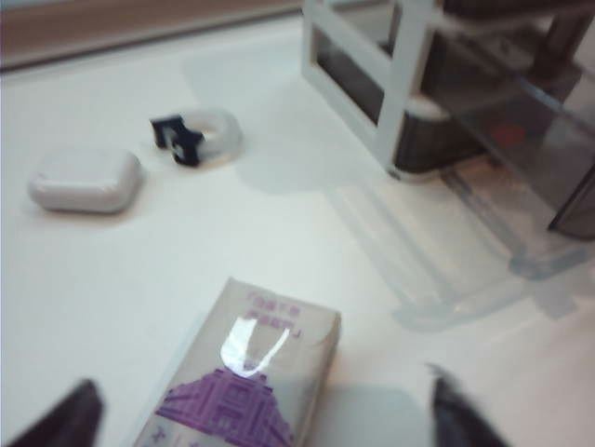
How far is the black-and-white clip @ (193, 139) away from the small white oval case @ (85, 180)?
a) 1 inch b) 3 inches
b
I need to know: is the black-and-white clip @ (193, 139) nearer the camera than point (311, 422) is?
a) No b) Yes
a
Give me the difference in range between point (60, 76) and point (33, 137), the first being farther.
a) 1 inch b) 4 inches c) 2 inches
c
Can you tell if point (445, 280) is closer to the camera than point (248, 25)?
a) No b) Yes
b
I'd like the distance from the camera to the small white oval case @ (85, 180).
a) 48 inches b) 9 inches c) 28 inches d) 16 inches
b
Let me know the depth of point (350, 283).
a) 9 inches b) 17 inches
a
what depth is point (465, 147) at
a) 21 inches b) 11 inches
b
